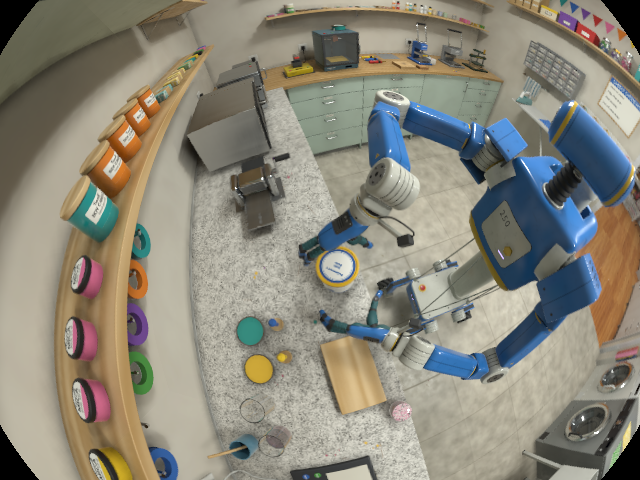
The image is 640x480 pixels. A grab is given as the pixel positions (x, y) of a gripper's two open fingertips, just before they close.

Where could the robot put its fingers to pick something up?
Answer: [[91, 370], [104, 430]]

